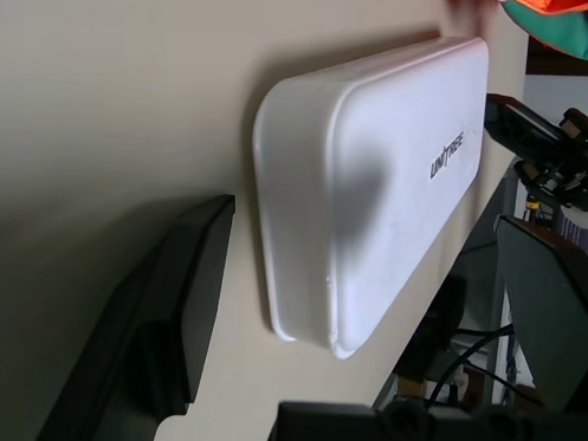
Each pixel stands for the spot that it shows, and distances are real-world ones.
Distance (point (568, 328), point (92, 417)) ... 83 millimetres
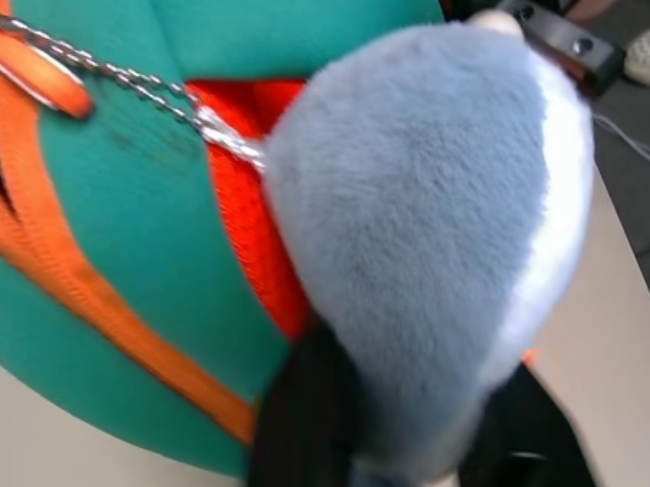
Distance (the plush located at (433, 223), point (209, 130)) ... 45 millimetres
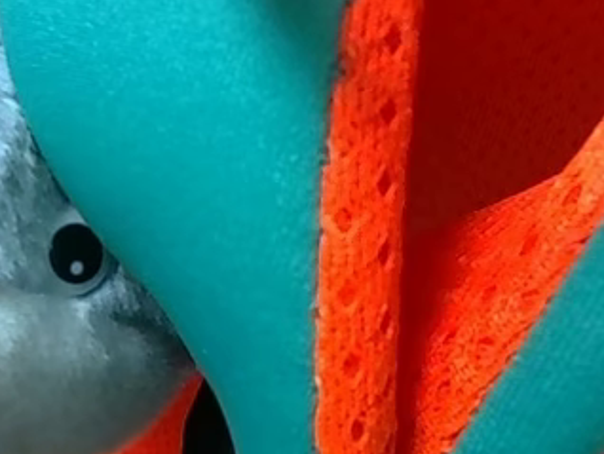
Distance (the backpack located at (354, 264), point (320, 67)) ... 19 millimetres
